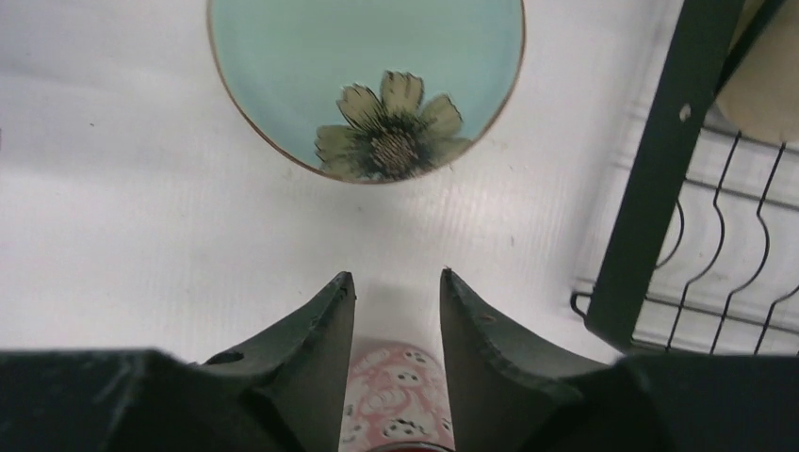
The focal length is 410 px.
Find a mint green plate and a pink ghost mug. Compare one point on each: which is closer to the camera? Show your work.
Mint green plate: at (370, 82), depth ≈ 27.3 cm
Pink ghost mug: at (398, 419), depth ≈ 20.8 cm
Comparison: 20.8 < 27.3
Closer to the camera: pink ghost mug
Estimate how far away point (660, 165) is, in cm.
25.2
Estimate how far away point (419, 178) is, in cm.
29.2
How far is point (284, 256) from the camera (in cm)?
29.2
